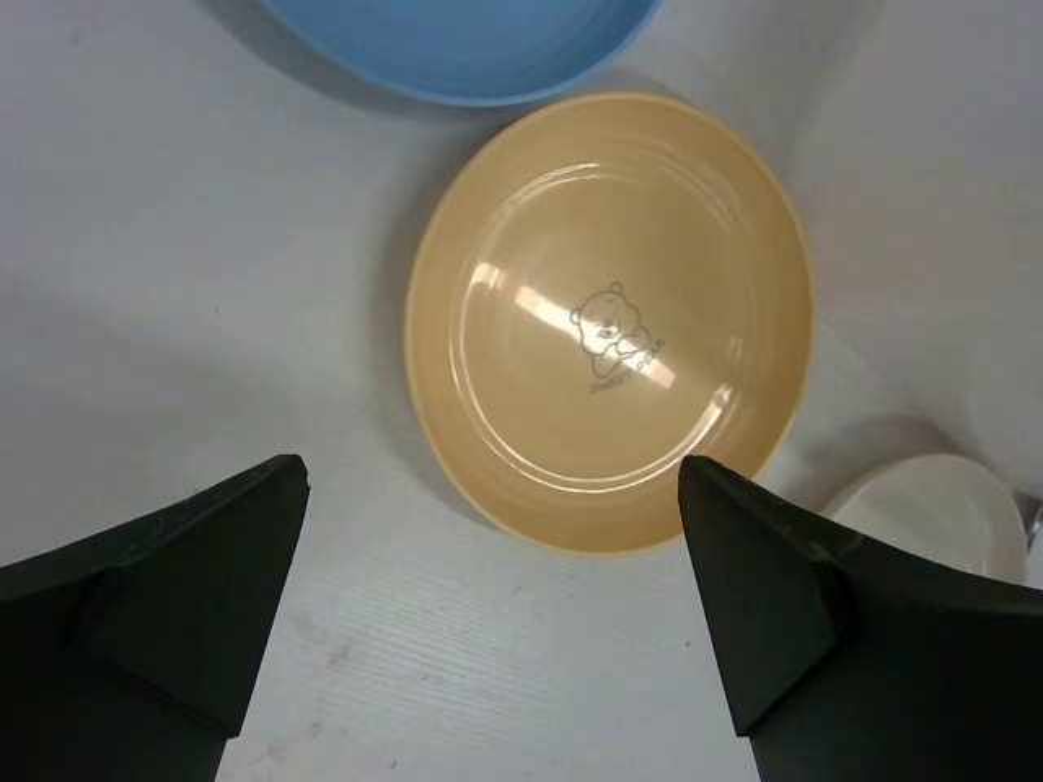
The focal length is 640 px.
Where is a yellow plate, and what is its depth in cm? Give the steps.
Pixel: (610, 318)
Edge pixels: (437, 456), (777, 184)
Apparent size = √((777 - 437)² + (456 - 184)²) = 435 px
Real size ≈ 19.5 cm
Depth = focal length × real size / apparent size = 640 × 19.5 / 435 = 28.7 cm
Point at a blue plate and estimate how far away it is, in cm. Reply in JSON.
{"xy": [458, 52], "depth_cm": 25.0}
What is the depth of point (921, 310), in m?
0.267
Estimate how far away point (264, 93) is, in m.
0.234
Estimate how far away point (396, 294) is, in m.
0.261
